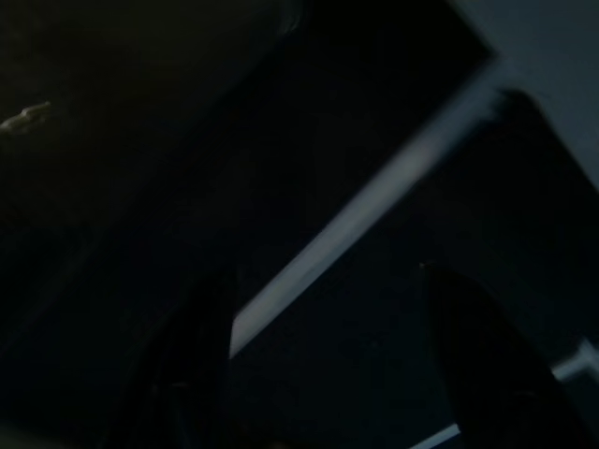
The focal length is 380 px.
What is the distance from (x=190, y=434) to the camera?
0.215ft

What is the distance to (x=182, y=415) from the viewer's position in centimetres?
6.5
